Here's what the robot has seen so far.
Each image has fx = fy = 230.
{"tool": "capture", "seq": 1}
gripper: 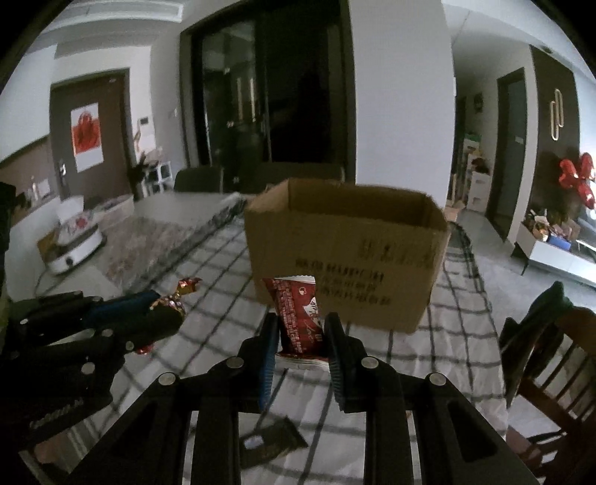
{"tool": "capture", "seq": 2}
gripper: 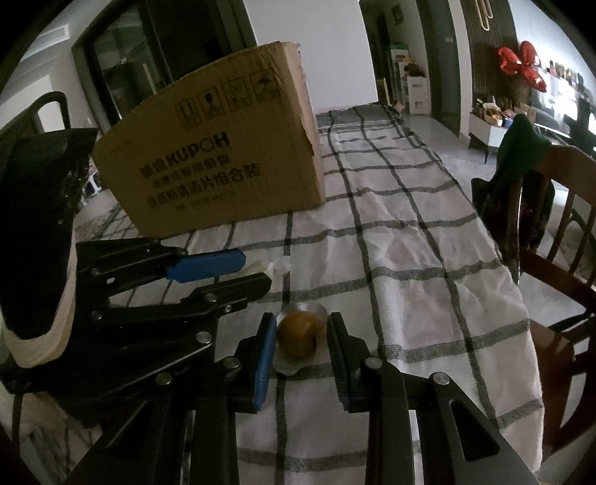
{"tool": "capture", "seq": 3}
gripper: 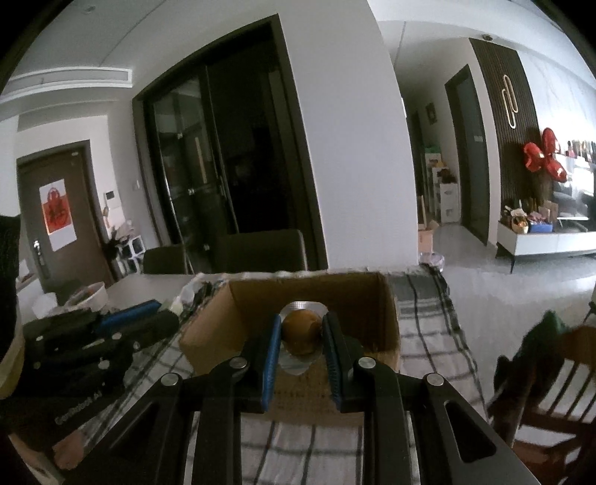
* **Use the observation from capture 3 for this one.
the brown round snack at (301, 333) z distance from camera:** 11.5 cm
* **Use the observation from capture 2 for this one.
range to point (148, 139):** 14.8 cm
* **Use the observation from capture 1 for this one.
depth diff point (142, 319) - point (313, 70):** -112.1 cm
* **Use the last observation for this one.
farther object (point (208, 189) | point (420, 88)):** point (420, 88)
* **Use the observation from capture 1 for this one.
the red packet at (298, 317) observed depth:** 11.0 cm
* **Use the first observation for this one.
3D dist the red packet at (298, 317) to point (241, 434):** 16.7 cm
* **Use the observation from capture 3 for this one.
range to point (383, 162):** 116.1 cm
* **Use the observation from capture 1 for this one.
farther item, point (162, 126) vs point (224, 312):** point (162, 126)
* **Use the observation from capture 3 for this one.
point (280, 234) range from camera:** 76.3 cm
